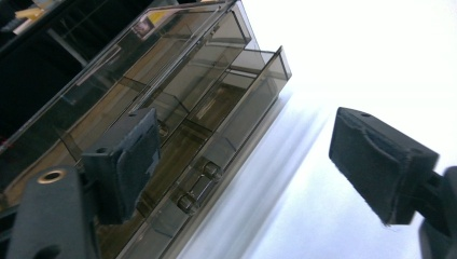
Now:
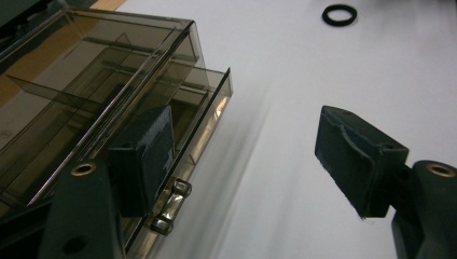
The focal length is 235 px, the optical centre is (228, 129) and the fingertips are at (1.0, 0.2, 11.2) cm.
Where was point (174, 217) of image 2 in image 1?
[199, 198]
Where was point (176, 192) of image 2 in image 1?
[206, 174]
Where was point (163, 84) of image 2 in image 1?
[216, 70]
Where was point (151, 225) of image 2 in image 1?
[178, 201]
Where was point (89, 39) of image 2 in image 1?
[167, 35]
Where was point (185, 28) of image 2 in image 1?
[228, 8]
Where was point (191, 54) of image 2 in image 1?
[240, 36]
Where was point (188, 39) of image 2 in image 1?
[233, 19]
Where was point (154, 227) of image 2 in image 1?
[179, 204]
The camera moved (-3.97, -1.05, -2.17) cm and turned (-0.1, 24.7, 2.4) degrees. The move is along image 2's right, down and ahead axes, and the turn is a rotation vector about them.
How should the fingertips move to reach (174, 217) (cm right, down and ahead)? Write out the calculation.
In image 1: (199, 198)
Lens distortion: small
Corrected for the turn = (199, 198) rotated by (0.1, -24.7, -2.4) degrees = (86, 213)
Disparity in x = 86 - 174 = -88 px
Pixels from centre = 86 - 228 = -142 px
Depth = (focal length · move right - pixels from centre · move ahead) / disparity = (235 · (-3.97) - (-142) · (-2.17)) / (-88) = (-932.95 - 308.14) / (-88) = -1241.09 / (-88) = 14.1 cm
Right of the camera = (x - centre x) · depth / focal length = (174 - 228) · 14.1 / 235 = -3.2 cm
Down from the camera = (y - centre y) · depth / focal length = (217 - 129) · 14.1 / 235 = 5.3 cm
From the fingertips = (right, down, depth) - fingertips = (-3.2, 5.3, 14.1) - (1.0, 0.2, 11.2) = (-4.2, 5.1, 2.9) cm
If I closed now, would that point be between the fingertips? no
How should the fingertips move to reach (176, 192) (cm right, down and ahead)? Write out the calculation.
In image 1: (206, 174)
Lens distortion: small
Corrected for the turn = (206, 174) rotated by (0.1, -24.7, -2.4) degrees = (95, 184)
Disparity in x = 95 - 176 = -81 px
Pixels from centre = 95 - 228 = -133 px
Depth = (focal length · move right - pixels from centre · move ahead) / disparity = (235 · (-3.97) - (-133) · (-2.17)) / (-81) = (-932.95 - 288.61) / (-81) = -1221.56 / (-81) = 15.1 cm
Right of the camera = (x - centre x) · depth / focal length = (176 - 228) · 15.1 / 235 = -3.3 cm
Down from the camera = (y - centre y) · depth / focal length = (192 - 129) · 15.1 / 235 = 4.0 cm
From the fingertips = (right, down, depth) - fingertips = (-3.3, 4.0, 15.1) - (1.0, 0.2, 11.2) = (-4.3, 3.8, 3.9) cm
If I closed now, would that point be between the fingertips? no
